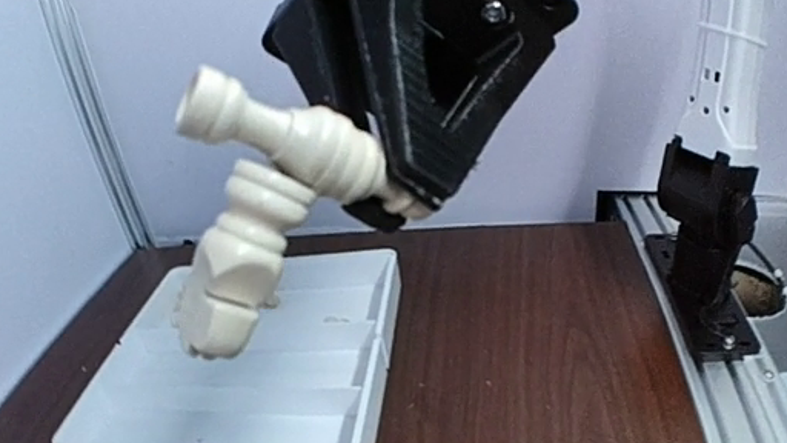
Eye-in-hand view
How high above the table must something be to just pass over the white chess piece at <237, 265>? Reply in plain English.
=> Measured up from the table, the highest point of the white chess piece at <237, 265> is at 277 mm.
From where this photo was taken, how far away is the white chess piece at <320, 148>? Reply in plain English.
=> Looking through the camera, the white chess piece at <320, 148> is about 90 mm away.
